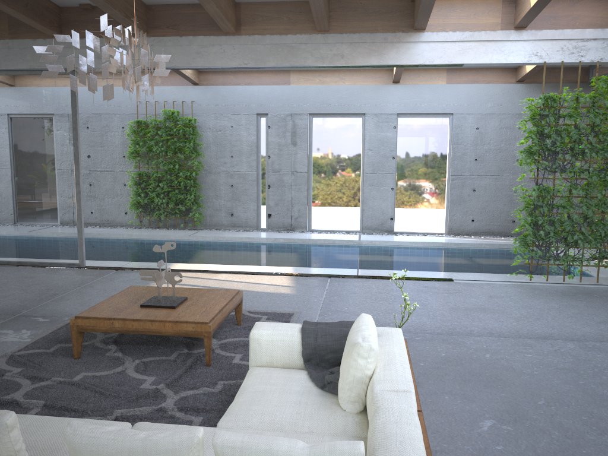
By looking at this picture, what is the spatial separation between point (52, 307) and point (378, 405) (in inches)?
173

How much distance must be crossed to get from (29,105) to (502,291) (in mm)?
6737

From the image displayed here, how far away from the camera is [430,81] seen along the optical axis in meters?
10.7

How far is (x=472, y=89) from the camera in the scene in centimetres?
1050

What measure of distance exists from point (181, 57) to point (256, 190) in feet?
15.4

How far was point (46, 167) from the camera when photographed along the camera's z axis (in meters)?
7.39

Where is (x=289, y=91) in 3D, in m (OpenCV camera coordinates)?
(-0.30, -2.84, 10.93)

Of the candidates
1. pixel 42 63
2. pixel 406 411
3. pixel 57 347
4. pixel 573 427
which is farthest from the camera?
pixel 42 63

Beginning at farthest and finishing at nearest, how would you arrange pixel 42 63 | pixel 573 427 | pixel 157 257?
pixel 157 257, pixel 42 63, pixel 573 427

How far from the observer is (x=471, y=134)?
1061 cm

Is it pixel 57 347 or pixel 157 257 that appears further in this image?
pixel 157 257

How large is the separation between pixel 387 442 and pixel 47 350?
3.33 m

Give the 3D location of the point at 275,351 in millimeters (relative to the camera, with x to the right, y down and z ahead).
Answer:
(-177, 763, 3245)

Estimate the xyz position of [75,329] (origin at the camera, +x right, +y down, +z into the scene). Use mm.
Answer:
(-1756, 777, 4040)

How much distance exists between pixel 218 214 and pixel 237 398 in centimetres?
882

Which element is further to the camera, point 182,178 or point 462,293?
point 182,178

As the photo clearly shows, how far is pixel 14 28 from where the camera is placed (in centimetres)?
701

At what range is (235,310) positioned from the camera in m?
4.90

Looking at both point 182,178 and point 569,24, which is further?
point 182,178

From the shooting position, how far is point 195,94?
11165mm

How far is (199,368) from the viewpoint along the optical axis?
3922 millimetres

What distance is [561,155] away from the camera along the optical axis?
6.41 metres

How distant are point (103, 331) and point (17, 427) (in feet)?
7.16
